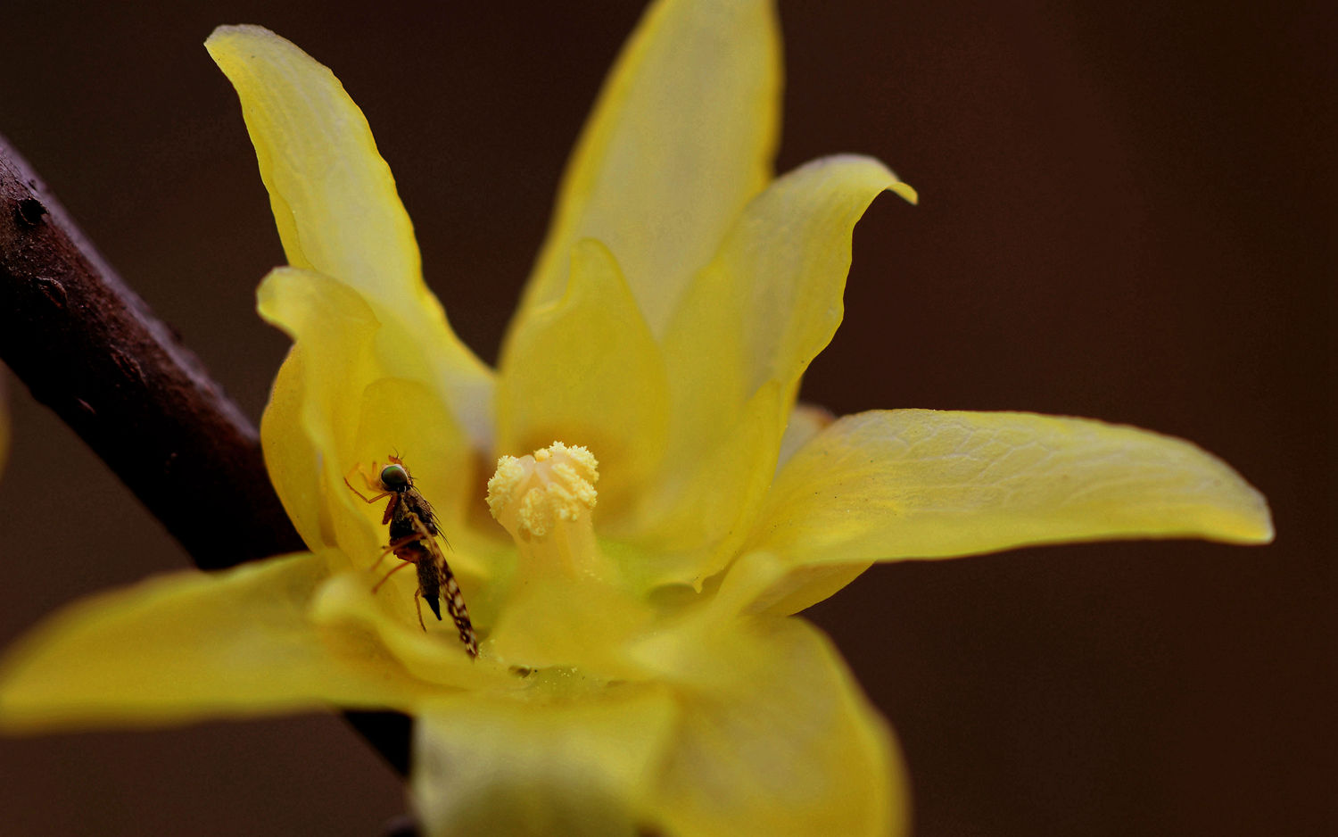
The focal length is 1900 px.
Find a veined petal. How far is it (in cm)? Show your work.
Location: (987, 491)
Opposite edges: (763, 510), (1257, 491)
Span in pixels = sqrt((1257 - 763)^2 + (510 - 491)^2) = 494 px
Physical span ≈ 1.1 cm
Distance = focal length * physical span / span in pixels = 1900 * 1.1 / 494 = 4.2 cm
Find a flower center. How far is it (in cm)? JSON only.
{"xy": [550, 509], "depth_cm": 4.9}
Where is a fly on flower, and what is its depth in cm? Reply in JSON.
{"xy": [417, 547], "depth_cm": 4.6}
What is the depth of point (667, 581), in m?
0.050
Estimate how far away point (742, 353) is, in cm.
4.9
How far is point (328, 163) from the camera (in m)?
0.046
